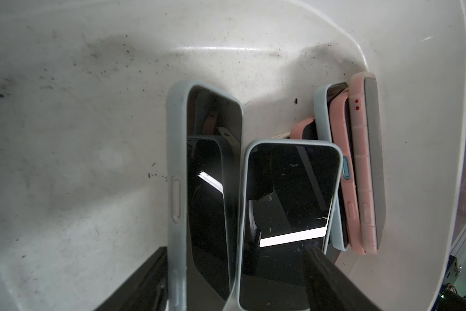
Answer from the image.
Question: Whether the pink-cased phone at [338, 103] is to the gripper's right.
A) Yes
B) No
Answer: A) Yes

Question: Would the gripper still be short of the pink-cased phone at [338, 103] after advancing 8 inches in the direction it points?
A) Yes
B) No
Answer: B) No

Question: Where does the pink-cased phone at [338, 103] lie vertically with respect to the gripper's line of approach, according to the wrist camera?
A) down by 2.3 inches
B) up by 2.3 inches
Answer: B) up by 2.3 inches

